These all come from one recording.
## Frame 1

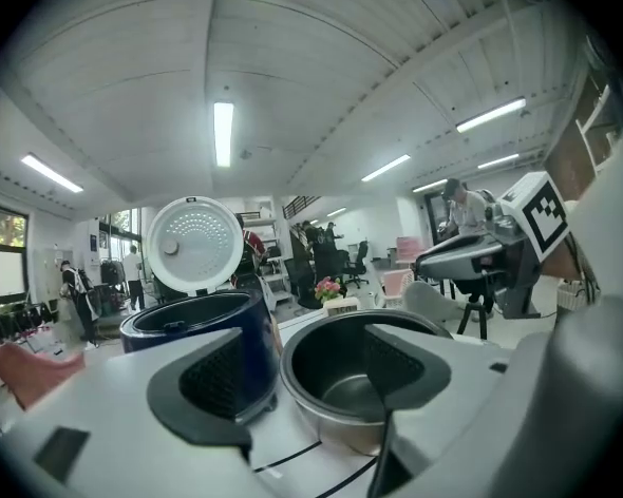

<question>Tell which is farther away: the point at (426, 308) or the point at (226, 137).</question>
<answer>The point at (226, 137) is further away.</answer>
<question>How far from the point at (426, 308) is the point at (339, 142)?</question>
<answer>Roughly 2.87m.</answer>
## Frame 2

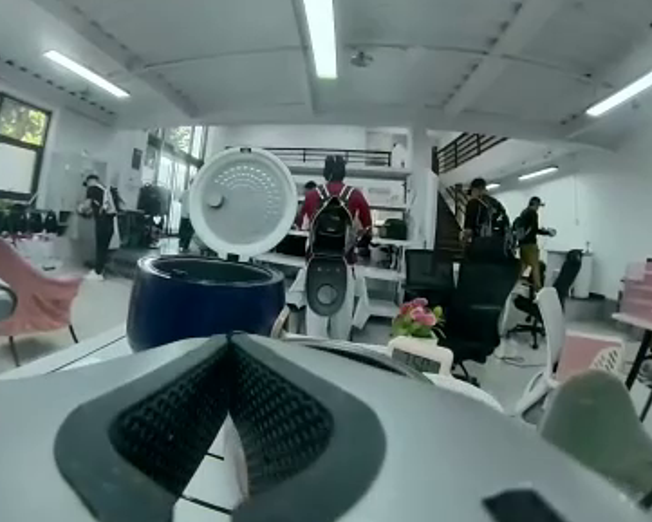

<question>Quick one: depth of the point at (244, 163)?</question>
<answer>It's about 0.60m away.</answer>
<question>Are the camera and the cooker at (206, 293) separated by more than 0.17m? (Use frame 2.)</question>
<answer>Yes.</answer>
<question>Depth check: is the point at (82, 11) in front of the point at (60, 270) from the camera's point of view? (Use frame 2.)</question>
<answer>Yes.</answer>
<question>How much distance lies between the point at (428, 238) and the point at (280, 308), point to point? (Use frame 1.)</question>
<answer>roughly 5.27m</answer>
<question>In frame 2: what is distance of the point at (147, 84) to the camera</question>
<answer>Approximately 2.32m.</answer>
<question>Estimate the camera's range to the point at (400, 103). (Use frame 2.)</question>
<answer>3.40m from the camera.</answer>
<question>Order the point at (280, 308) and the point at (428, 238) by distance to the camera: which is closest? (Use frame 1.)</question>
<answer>The point at (280, 308) sits closer.</answer>
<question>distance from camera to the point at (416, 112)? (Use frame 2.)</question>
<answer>Roughly 3.54m.</answer>
